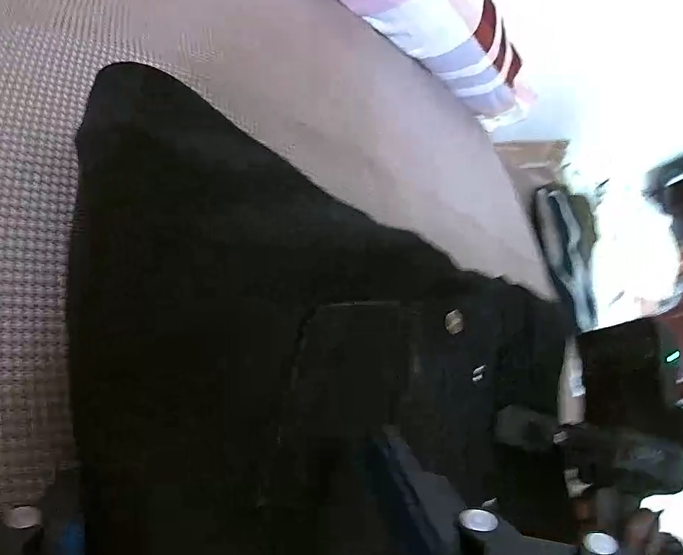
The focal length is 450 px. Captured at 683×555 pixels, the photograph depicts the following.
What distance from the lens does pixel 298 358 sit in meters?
0.143

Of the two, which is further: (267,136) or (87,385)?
(267,136)

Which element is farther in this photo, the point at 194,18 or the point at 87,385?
the point at 194,18

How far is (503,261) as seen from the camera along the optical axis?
48.1 centimetres

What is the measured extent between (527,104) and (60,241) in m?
0.753

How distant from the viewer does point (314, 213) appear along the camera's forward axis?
16.3 cm

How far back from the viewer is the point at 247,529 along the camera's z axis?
0.378ft

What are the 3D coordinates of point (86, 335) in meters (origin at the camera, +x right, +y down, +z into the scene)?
(-0.071, 0.016, 0.110)

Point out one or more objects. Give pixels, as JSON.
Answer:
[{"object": "metal button", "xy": [454, 320]}]

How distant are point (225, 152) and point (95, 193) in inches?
1.87

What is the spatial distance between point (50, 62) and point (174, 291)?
4.39 inches

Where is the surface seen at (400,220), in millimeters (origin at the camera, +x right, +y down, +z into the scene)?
(41, -38, 304)

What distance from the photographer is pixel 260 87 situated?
23.7 centimetres

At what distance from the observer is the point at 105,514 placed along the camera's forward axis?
0.092 m

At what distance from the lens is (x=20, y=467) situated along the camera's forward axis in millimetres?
86

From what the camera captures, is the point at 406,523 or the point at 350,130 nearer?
the point at 406,523

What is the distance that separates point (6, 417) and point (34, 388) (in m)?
0.012

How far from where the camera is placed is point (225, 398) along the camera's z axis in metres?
0.123
